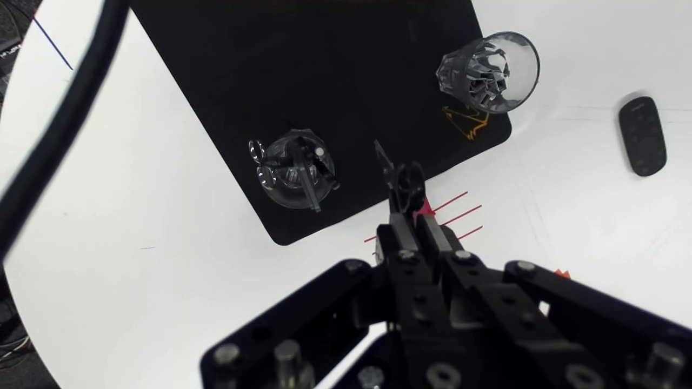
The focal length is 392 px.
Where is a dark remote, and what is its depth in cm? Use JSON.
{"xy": [642, 137], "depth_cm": 55.5}
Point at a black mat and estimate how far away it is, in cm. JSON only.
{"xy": [346, 65], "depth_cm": 49.5}
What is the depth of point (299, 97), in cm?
50.3
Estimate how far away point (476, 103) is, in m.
0.407
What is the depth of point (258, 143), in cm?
51.9
